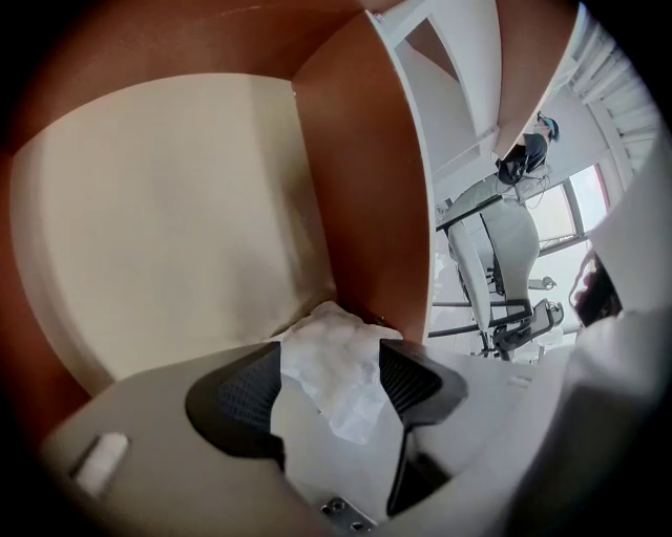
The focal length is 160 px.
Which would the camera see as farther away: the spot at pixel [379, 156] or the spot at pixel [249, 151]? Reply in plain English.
I'd go with the spot at pixel [249, 151].
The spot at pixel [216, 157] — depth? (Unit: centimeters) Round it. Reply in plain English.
It's 10 centimetres away.
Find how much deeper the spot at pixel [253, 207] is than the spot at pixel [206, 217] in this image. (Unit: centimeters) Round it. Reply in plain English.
By about 2 centimetres.
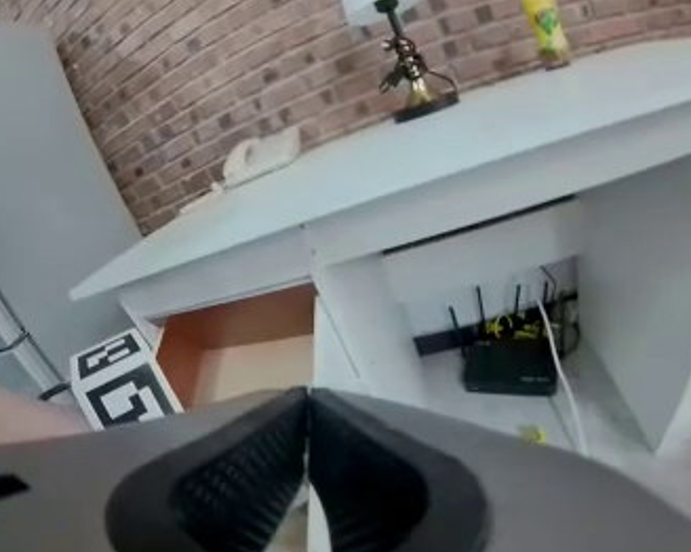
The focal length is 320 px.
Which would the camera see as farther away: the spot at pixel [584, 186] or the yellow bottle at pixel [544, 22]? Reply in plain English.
I'd go with the yellow bottle at pixel [544, 22].
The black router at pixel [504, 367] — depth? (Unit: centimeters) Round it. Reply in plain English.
It's 85 centimetres away.
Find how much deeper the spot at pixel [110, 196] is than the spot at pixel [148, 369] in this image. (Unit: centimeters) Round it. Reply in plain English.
By about 60 centimetres.
